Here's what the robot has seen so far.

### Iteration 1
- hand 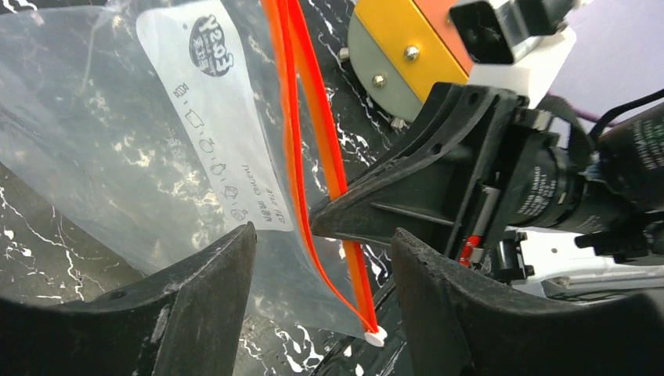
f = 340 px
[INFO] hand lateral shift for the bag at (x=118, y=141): left: 229 millimeters

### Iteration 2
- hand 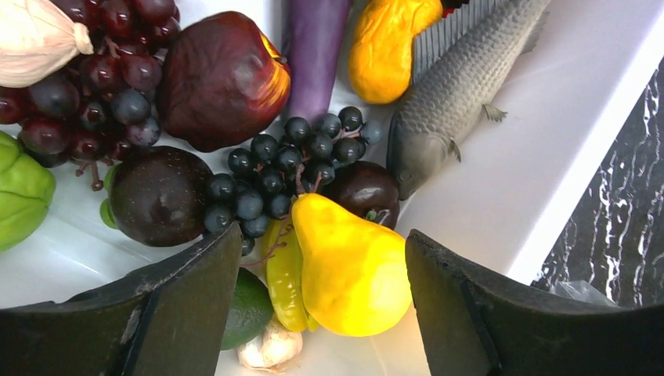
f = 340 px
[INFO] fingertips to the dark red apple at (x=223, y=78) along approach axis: 85 millimeters
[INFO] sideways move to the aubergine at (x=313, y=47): left: 8 millimeters
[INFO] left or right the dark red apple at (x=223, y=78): left
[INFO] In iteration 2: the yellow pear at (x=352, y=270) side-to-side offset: right: 16 millimeters
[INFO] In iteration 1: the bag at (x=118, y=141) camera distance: 371 millimeters
